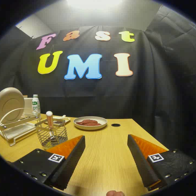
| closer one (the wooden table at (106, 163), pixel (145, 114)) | wooden table at (106, 163) |
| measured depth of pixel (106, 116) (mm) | 759 |
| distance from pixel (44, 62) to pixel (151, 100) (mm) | 1196 |
